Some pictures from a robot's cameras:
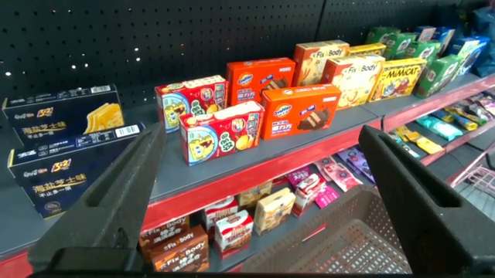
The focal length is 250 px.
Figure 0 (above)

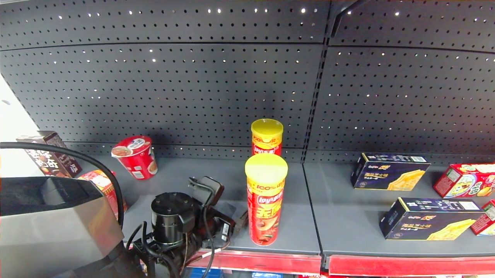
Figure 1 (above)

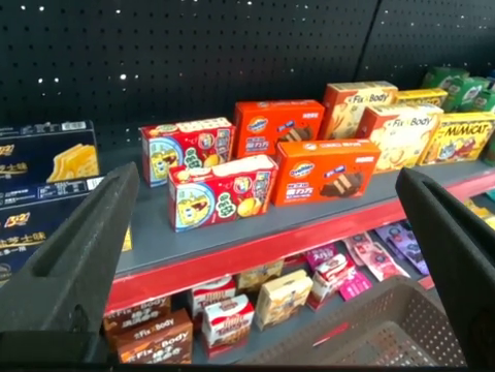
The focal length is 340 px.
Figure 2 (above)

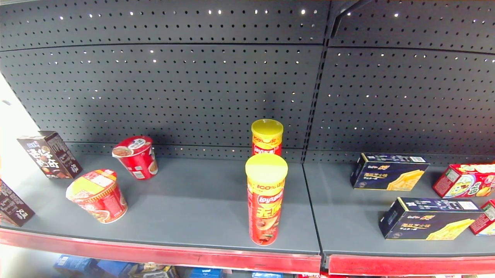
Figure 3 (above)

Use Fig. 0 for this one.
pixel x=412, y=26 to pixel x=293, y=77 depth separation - 323 millimeters
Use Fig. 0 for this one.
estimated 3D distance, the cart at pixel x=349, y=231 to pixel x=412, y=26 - 931 millimeters
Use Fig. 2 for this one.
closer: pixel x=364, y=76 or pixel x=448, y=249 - Pixel x=448, y=249
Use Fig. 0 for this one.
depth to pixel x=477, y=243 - 66 millimeters
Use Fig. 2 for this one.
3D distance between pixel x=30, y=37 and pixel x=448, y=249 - 584 millimeters
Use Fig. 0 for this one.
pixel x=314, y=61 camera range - 675 millimeters
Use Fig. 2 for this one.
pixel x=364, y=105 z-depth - 702 millimeters
